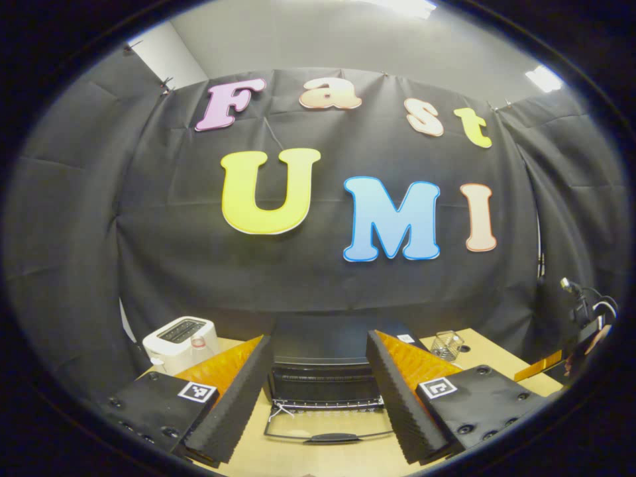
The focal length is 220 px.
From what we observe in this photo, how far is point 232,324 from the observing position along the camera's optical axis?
2.169 feet

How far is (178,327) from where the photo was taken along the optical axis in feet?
1.465

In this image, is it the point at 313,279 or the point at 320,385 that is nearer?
the point at 320,385

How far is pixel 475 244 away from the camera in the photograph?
671 mm

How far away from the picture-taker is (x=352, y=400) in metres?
0.351

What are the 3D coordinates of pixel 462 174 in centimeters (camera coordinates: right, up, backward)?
(59.7, 30.3, -69.2)

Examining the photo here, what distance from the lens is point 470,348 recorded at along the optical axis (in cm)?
51.6

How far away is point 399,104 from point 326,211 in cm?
66.1

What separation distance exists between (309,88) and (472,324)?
4.497 ft

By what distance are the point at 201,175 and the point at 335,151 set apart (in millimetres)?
501

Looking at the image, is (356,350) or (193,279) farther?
(193,279)

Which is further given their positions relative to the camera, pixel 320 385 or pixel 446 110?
pixel 446 110

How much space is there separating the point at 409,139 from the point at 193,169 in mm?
845

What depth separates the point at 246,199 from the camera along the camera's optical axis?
2.175 feet

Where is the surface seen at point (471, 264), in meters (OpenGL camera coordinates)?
(0.598, -0.112, -0.662)

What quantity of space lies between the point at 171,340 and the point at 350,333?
0.448 metres

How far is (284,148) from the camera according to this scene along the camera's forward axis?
2.281 feet

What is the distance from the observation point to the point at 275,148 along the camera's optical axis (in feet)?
2.280

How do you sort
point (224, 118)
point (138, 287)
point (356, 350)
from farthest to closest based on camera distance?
point (224, 118), point (138, 287), point (356, 350)

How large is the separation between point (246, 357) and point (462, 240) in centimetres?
82.0

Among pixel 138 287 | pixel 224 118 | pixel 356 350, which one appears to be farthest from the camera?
pixel 224 118

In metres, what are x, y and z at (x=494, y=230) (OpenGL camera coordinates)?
(0.753, 0.041, -0.670)

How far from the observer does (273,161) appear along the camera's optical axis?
27.34 inches
